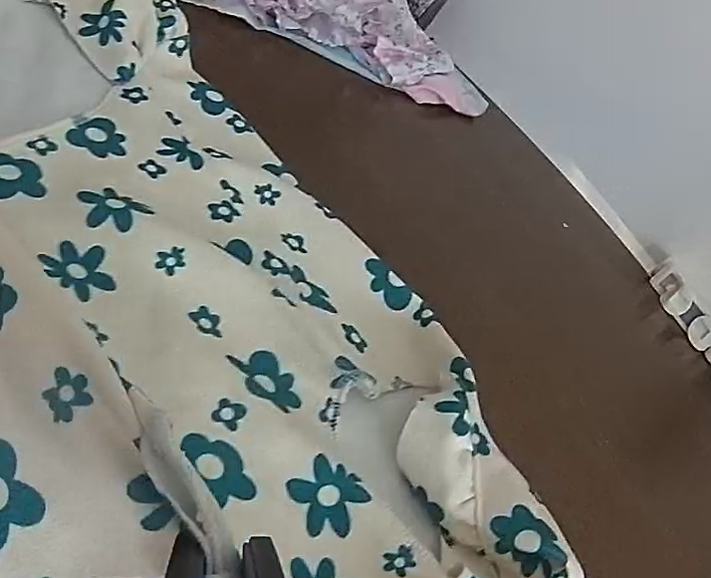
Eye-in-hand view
3D distance between the point at <233, 381> and the point at <590, 81>	600 mm
the point at <422, 95>-the point at <233, 381> closer to camera	the point at <233, 381>
viewer distance to the point at <214, 9>	522 mm
